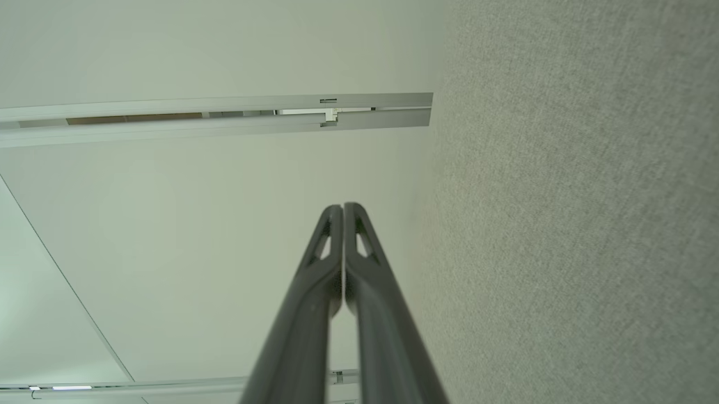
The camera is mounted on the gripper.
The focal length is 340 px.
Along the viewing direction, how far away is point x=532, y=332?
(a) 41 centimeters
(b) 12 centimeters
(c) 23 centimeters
(c)
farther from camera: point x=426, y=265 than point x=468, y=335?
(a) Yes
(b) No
(a)
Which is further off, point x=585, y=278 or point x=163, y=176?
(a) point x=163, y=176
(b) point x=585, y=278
(a)
